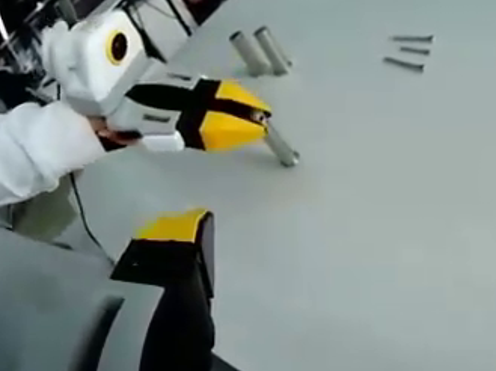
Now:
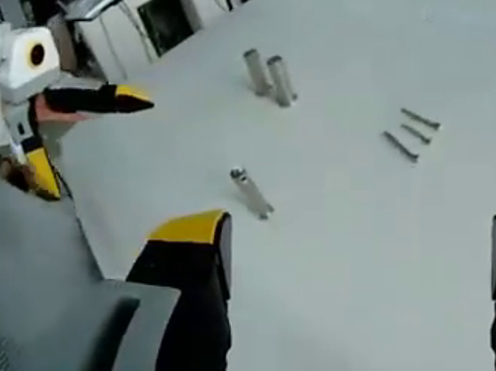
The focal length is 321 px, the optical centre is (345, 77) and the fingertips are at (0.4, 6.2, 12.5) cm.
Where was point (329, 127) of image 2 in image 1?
[331, 72]
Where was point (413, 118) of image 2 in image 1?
[405, 40]
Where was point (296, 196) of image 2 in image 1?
[320, 135]
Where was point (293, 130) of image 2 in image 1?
[298, 86]
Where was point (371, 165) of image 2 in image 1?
[382, 86]
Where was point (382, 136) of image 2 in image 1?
[383, 61]
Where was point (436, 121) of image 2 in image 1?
[428, 35]
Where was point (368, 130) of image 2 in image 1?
[368, 62]
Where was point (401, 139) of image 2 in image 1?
[402, 58]
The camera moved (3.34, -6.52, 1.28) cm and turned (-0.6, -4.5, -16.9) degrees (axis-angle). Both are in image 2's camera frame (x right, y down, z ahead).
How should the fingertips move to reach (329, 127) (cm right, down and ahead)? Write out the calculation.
Same point in image 1: (331, 72)
Lens distortion: small
Without the rotation = (331, 72) rotated by (0.6, 4.5, 16.9) degrees = (358, 69)
Disparity in y = 69 − 127 = -58 px
Pixels from centre = 69 − 77 = -8 px
Depth = (focal length × move down − pixels from centre × move ahead) / disparity = (321 × (-6.52) − (-8) × 1.28) / (-58) = (-2092.92 − (-10.24)) / (-58) = -2082.68 / (-58) = 35.9 cm
Right of the camera = (x − centre x) × depth / focal length = (329 − 345) × 35.9 / 321 = -1.8 cm
Down from the camera = (y − centre y) × depth / focal length = (127 − 77) × 35.9 / 321 = 5.6 cm
From the fingertips = (right, down, depth) − fingertips = (-1.8, 5.6, 35.9) − (0.4, 6.2, 12.5) = (-2.2, -0.6, 23.4) cm
Between the fingers? no
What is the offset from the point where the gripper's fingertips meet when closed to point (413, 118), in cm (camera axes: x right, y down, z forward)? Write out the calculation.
Same point in image 1: (405, 40)
Lens distortion: small
Without the rotation = (405, 40) rotated by (0.6, 4.5, 16.9) degrees = (440, 59)
Disparity in y = 59 − 118 = -59 px
Pixels from centre = 59 − 77 = -18 px
Depth = (focal length × move down − pixels from centre × move ahead) / disparity = (321 × (-6.52) − (-18) × 1.28) / (-59) = (-2092.92 − (-23.04)) / (-59) = -2069.88 / (-59) = 35.1 cm
Right of the camera ≈ 7.7 cm
Down from the camera ≈ 4.6 cm
From the fingertips = (right, down, depth) − fingertips = (7.7, 4.6, 35.1) − (0.4, 6.2, 12.5) = (7.3, -1.6, 22.6) cm
Between the fingers? no
